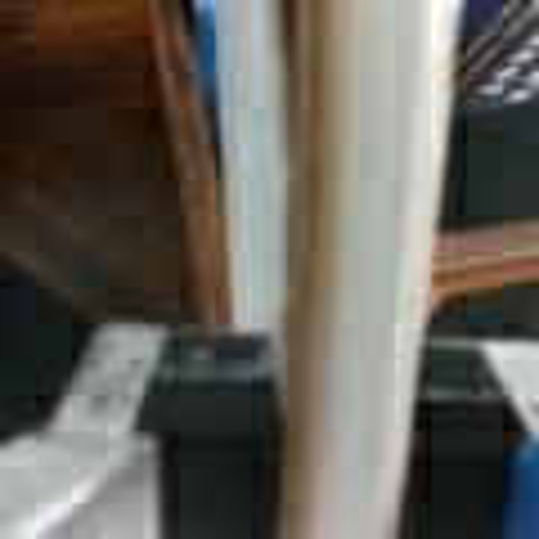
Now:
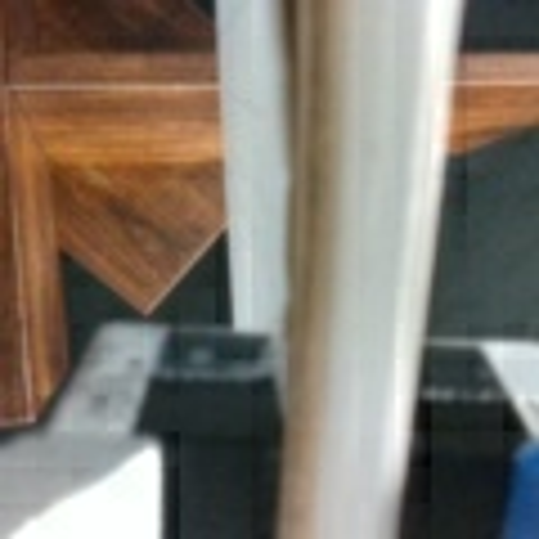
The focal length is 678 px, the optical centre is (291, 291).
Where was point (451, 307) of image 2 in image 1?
out of view
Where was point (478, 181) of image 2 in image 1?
out of view
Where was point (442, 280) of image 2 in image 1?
out of view
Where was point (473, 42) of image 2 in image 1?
out of view
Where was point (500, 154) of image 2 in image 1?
out of view
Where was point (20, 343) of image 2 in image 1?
out of view
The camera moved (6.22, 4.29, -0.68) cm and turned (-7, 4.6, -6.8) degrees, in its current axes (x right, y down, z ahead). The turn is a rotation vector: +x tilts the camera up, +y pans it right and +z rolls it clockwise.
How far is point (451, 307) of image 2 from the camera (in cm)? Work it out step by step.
Same point in image 1: out of view, so can't triangulate
Estimated depth ≈ 63.0 cm
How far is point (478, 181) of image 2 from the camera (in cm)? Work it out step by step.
Same point in image 1: out of view, so can't triangulate
Estimated depth ≈ 61.8 cm
